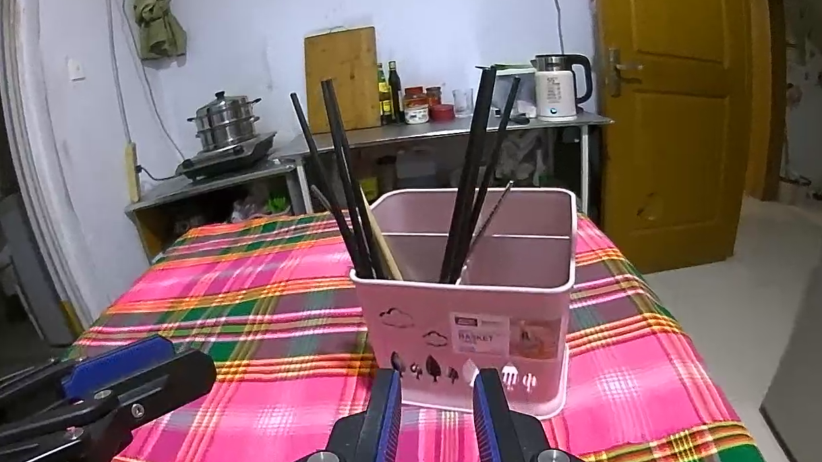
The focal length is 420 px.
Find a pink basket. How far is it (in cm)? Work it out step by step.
Location: (502, 316)
Edges: (357, 289), (569, 305)
Span in pixels = sqrt((569 - 357)^2 + (305 - 289)^2) = 213 px
Real span ≈ 13.6 cm
Distance from the camera = focal length * real span / span in pixels = 420 * 13.6 / 213 = 26.8 cm
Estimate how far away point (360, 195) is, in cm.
27.6
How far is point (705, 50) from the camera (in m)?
1.25
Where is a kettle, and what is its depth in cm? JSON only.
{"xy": [554, 76], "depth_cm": 122.7}
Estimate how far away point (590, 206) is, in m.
1.61
